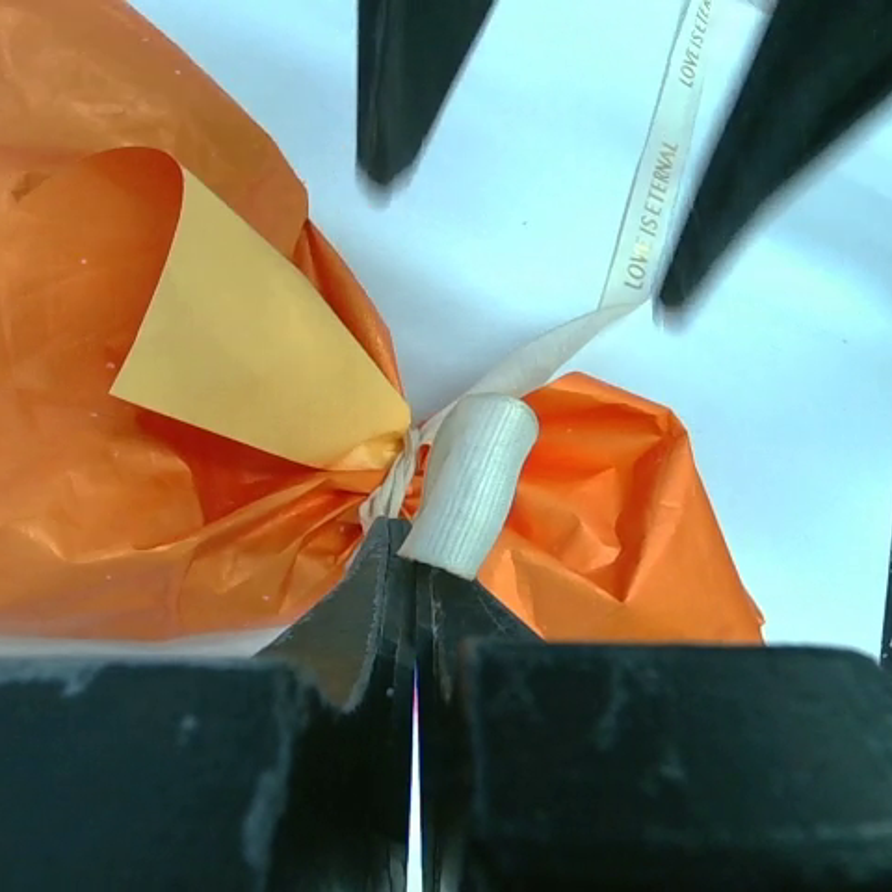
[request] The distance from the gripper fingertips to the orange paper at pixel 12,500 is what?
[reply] About 111 mm straight-line.
